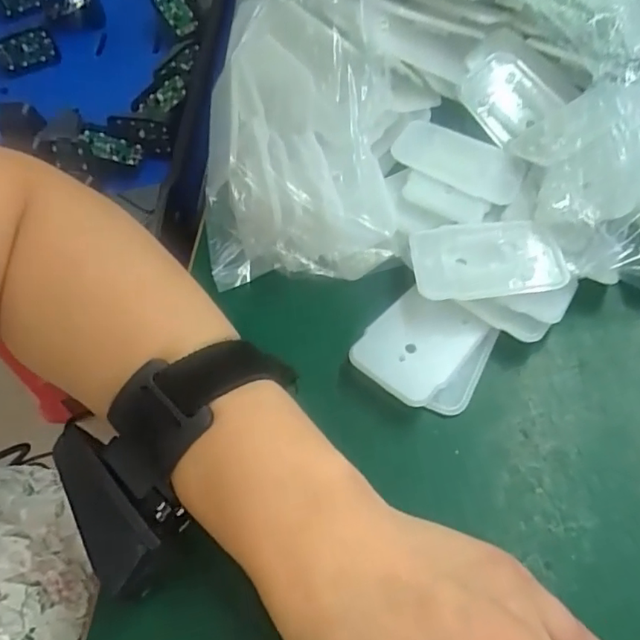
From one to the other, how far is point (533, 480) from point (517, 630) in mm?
79

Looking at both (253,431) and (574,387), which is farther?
(574,387)

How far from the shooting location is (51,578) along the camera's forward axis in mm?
321

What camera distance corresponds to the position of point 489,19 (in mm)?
322

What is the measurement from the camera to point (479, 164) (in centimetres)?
29.3

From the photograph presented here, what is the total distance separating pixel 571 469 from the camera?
0.790ft

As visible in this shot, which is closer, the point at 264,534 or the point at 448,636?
the point at 448,636

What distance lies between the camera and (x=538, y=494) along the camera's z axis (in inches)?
9.35

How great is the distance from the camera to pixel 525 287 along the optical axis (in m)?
0.256

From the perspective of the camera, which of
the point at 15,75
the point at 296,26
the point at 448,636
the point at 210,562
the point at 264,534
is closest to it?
the point at 448,636

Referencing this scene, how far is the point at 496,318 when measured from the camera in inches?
10.13

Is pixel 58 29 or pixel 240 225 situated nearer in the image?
pixel 240 225

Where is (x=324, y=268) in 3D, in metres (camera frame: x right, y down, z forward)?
(0.002, -0.026, 0.289)

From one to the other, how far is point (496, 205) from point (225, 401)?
17.2 centimetres

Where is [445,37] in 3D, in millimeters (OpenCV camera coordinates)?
(70, -157, 315)

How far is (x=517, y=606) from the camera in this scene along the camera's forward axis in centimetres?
18.0

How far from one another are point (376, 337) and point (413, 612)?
0.122 metres

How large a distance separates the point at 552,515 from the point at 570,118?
0.198m

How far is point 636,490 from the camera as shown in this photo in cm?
23.3

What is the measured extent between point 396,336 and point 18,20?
69.1 centimetres

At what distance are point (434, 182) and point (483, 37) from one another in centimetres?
10.4

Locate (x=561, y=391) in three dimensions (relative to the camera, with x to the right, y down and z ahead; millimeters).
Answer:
(109, 33, 256)

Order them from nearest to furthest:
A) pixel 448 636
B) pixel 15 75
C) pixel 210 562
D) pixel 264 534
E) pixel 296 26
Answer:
pixel 448 636, pixel 264 534, pixel 210 562, pixel 296 26, pixel 15 75
